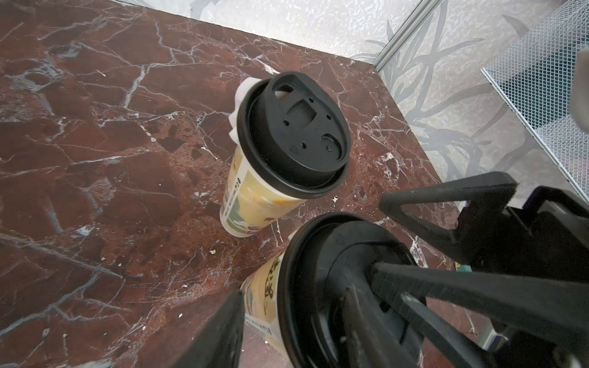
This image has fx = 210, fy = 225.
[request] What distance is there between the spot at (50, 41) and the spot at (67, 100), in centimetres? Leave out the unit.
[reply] 9.2
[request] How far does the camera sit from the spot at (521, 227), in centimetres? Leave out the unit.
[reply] 13.0
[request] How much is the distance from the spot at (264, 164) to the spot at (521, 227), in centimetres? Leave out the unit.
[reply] 16.5
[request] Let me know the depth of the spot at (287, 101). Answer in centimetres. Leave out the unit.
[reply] 13.6
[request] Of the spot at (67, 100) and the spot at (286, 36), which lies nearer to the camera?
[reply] spot at (67, 100)
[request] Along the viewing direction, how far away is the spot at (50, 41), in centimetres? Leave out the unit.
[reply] 26.6
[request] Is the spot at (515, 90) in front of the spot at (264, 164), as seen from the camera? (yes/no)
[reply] No
